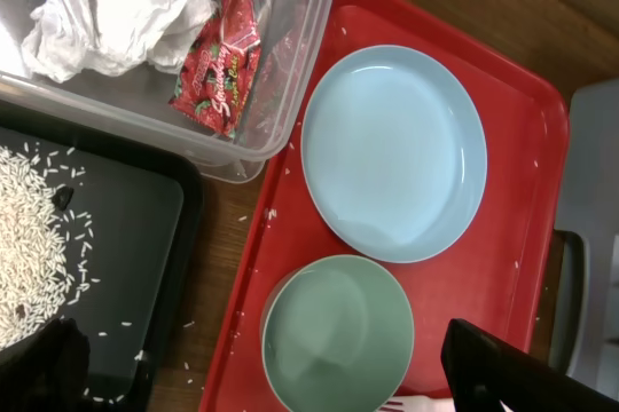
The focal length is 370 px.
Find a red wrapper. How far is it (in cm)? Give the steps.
Pixel: (220, 64)
Endpoints: (189, 53), (254, 74)
Size in pixels = sqrt((254 - 189)^2 + (74 - 53)^2) = 68 px
Actual size: about 5.0 cm
Depth = focal length * actual size / size in pixels = 370 * 5.0 / 68 = 27.2 cm
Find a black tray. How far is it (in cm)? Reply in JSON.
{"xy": [141, 192], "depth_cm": 26.8}
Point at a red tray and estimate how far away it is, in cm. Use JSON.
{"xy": [477, 284], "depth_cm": 35.6}
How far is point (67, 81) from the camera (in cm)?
25.2
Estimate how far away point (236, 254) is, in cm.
29.0
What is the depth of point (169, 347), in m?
0.27
